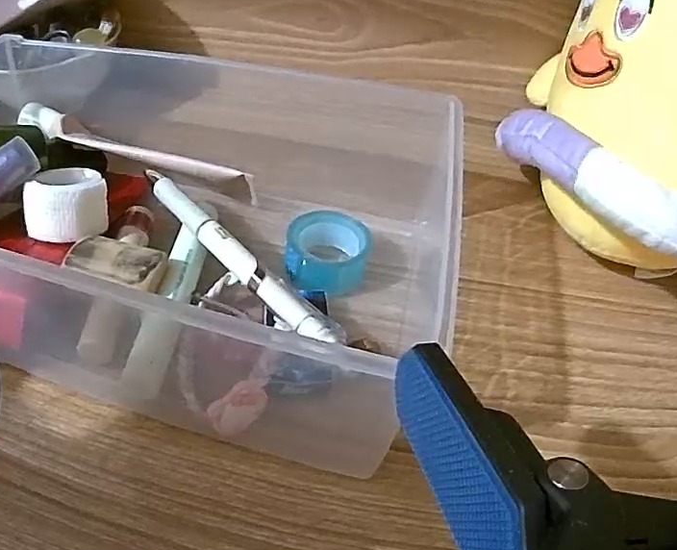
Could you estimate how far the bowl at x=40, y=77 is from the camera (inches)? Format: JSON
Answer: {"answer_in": 11.5}
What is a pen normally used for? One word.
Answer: Writing
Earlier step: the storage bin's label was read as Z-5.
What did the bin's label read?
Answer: It read Z-5
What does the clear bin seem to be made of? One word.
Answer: Plastic
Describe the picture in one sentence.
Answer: A clear bin holding tape rolls, pens and other small items sits on a wood-grain surface beside a yellow plush toy, with a blue and black gripper finger in front.
